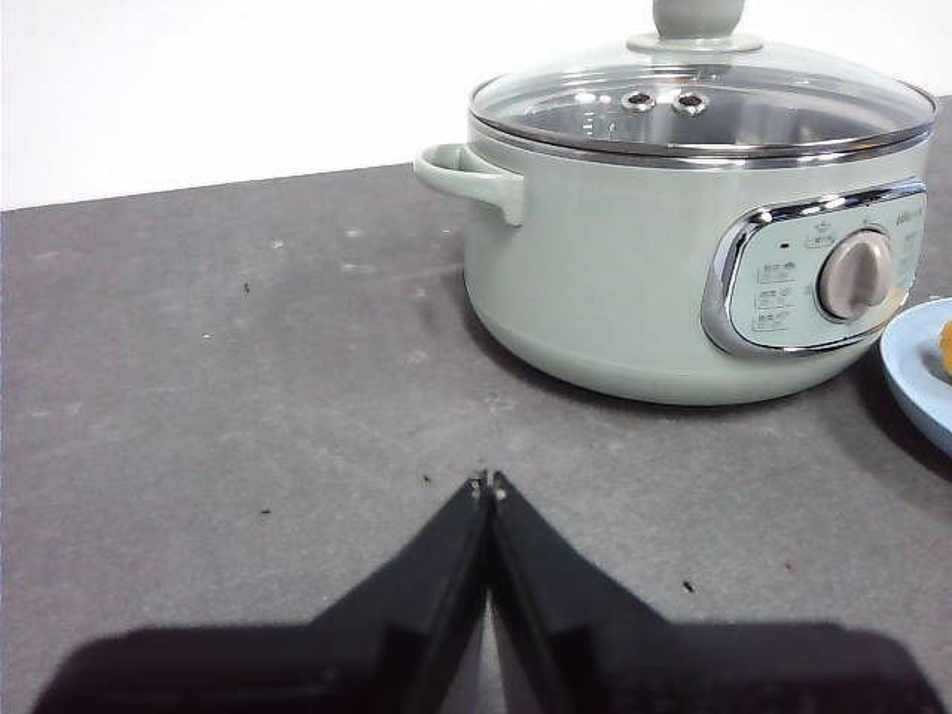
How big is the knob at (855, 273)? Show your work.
Real span: about 3.9 cm
Edges: (855, 232), (855, 317)
Span in the image = 317 - 232 = 85 px
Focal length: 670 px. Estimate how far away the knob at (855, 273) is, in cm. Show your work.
Distance = focal length * real span / span in the image = 670 * 3.9 / 85 = 30.7 cm
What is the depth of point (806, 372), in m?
0.33
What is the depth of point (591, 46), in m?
0.79
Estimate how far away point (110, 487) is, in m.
0.32
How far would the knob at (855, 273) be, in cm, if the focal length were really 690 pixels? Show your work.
Distance = focal length * real span / span in the image = 690 * 3.9 / 85 = 31.7 cm
